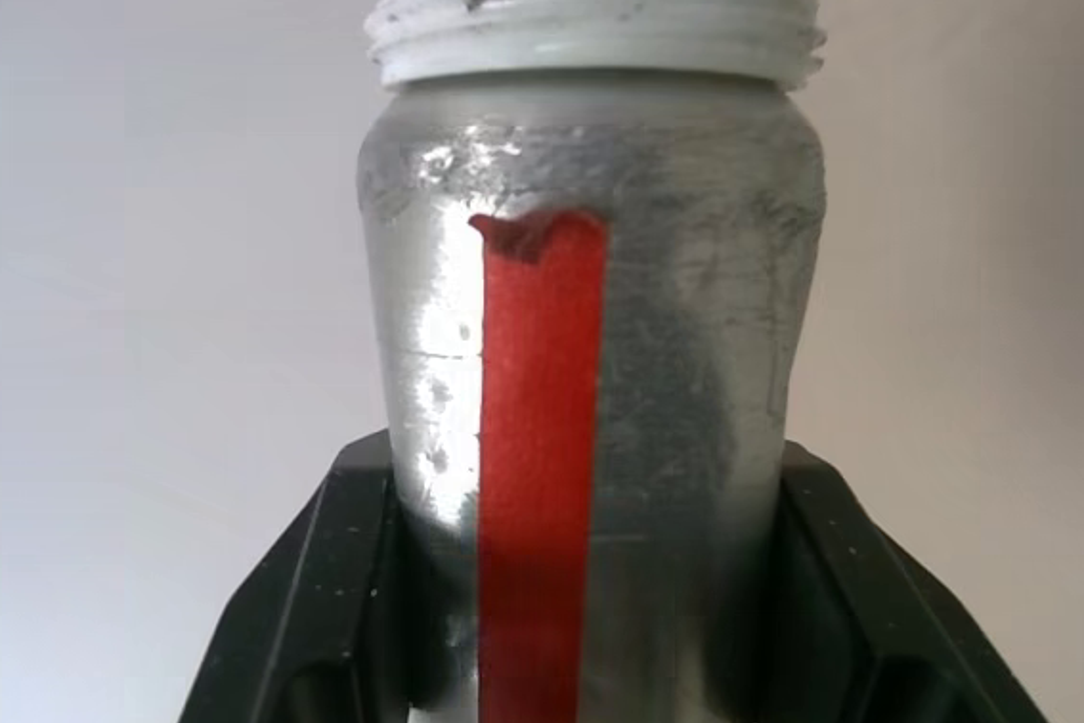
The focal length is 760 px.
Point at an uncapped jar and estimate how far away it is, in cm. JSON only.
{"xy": [591, 442], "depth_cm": 6.1}
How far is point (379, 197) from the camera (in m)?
0.065
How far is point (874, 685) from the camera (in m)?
0.059
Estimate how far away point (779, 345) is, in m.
0.065
